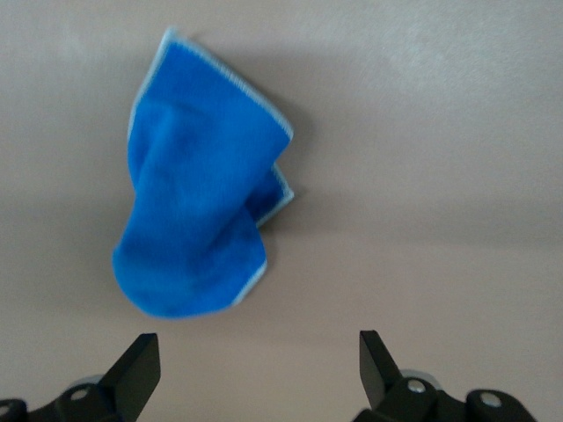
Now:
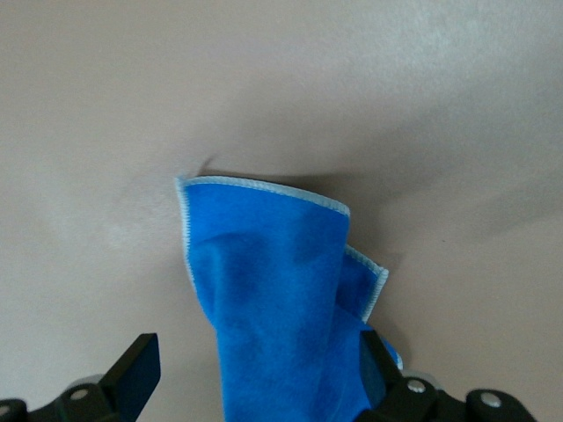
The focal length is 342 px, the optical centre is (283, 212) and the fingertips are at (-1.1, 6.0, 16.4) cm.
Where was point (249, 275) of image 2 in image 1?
[190, 144]
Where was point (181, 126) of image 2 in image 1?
out of view
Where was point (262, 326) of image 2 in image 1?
[185, 186]
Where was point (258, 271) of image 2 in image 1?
[199, 144]
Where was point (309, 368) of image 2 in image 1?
[208, 233]
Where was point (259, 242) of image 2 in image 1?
[211, 123]
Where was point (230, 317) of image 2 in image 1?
[160, 170]
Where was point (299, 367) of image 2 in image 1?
[202, 227]
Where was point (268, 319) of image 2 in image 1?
[192, 183]
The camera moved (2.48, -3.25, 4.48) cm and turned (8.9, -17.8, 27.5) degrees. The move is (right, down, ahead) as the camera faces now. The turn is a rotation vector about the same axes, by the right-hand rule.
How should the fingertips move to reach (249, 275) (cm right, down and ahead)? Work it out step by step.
Match in image 1: (190, 144)
Lens distortion: small
Without the rotation = (190, 144) rotated by (-8.9, 17.8, -27.5) degrees = (288, 221)
Shift in y = 221 - 275 = -54 px
Pixels from centre = 221 - 212 = 9 px
Depth = (focal length * move down - pixels from centre * move ahead) / shift = (342 * (-3.25) - 9 * 4.48) / (-54) = (-1111.5 - 40.32) / (-54) = -1151.82 / (-54) = 21.3 cm
Right of the camera = (x - centre x) * depth / focal length = (249 - 283) * 21.3 / 342 = -2.1 cm
Down from the camera = (y - centre y) * depth / focal length = (275 - 212) * 21.3 / 342 = 3.9 cm
From the fingertips = (right, down, depth) - fingertips = (-2.1, 3.9, 21.3) - (-1.1, 6.0, 16.4) = (-1.0, -2.1, 4.9) cm
Between the fingers? no
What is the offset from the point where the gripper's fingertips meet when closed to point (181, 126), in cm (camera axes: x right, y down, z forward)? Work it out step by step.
Match in image 1: out of view, so can't triangulate
Depth by eye: about 22.0 cm
Right of the camera = (x - centre x) * depth / focal length = (181 - 283) * 22.0 / 342 = -6.6 cm
Down from the camera = (y - centre y) * depth / focal length = (126 - 212) * 22.0 / 342 = -5.5 cm
From the fingertips = (right, down, depth) - fingertips = (-6.6, -5.5, 22.0) - (-1.1, 6.0, 16.4) = (-5.5, -11.5, 5.6) cm
Between the fingers? no
